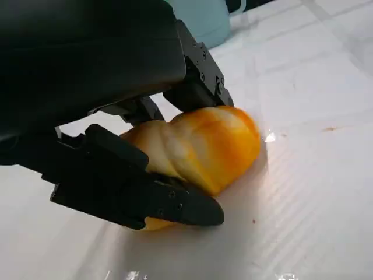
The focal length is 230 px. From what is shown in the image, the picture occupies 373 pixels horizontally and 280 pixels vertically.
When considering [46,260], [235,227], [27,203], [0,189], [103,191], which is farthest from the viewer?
[0,189]

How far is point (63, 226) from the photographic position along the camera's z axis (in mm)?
187

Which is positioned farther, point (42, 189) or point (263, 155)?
point (42, 189)

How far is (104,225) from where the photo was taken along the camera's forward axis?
0.165 meters

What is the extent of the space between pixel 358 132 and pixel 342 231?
2.42 inches

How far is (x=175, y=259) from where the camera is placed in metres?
0.122

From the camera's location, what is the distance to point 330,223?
0.334 ft

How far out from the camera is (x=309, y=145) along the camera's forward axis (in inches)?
5.39

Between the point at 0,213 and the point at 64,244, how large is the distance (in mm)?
145

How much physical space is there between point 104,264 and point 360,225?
0.139 m

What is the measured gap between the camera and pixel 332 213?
10.4cm

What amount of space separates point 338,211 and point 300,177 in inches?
1.02

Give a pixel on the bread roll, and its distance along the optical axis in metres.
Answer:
(205, 143), 0.123 metres

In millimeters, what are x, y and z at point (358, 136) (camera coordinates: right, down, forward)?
(94, -2, 126)

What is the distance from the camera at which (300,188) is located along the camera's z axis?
0.393 ft

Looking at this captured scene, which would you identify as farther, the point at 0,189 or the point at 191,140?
the point at 0,189

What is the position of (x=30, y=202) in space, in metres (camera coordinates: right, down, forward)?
(-0.170, 0.066, 0.243)

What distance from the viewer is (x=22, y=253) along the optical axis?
0.184 meters
